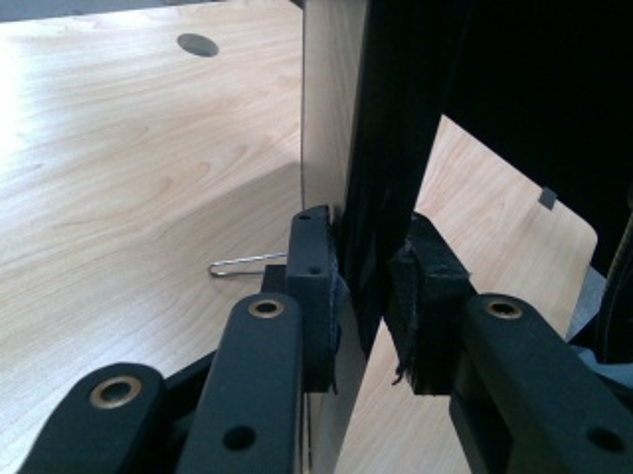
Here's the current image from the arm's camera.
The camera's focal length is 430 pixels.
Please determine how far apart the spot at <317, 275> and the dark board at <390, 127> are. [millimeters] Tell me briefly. Just about 30 mm.
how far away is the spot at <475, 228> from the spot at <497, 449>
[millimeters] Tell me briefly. roughly 439 mm
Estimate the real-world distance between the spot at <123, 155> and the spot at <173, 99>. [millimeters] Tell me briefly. Best guess: 99 mm.
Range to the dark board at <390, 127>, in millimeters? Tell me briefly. Around 72 mm.
